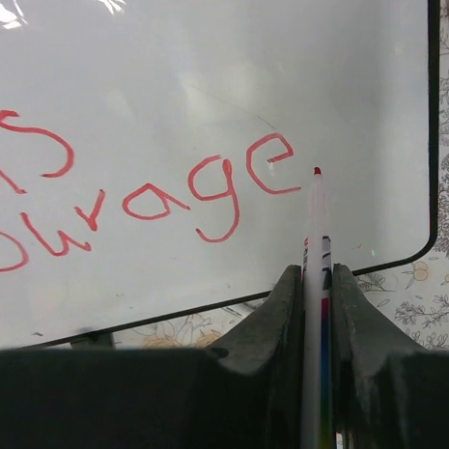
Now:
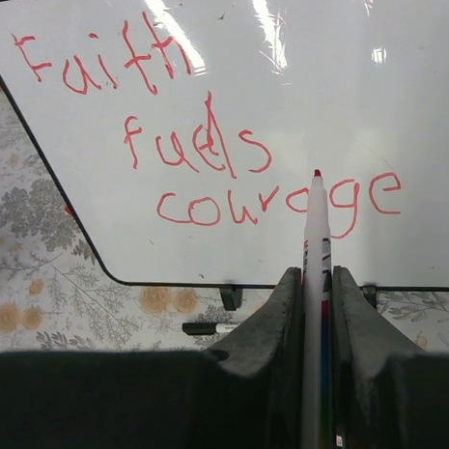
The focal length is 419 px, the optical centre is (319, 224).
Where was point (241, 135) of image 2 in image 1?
[0, 121]
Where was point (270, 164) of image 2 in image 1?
[75, 159]
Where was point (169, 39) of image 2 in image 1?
out of view
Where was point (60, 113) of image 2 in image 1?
out of view
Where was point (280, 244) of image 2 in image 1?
[140, 268]
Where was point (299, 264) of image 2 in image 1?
[177, 285]
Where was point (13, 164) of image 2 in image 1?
out of view
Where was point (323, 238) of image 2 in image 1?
moved
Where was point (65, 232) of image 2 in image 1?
out of view
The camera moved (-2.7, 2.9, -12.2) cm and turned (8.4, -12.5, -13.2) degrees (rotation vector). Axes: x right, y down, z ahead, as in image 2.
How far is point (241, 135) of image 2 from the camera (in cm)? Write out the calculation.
Match in image 1: (0, 121)
Lens distortion: too large to triangulate
Depth by eye ~ 34.6 cm
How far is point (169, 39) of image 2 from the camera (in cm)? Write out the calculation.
Match in image 1: out of view, so can't triangulate
Depth by eye ~ 31.1 cm
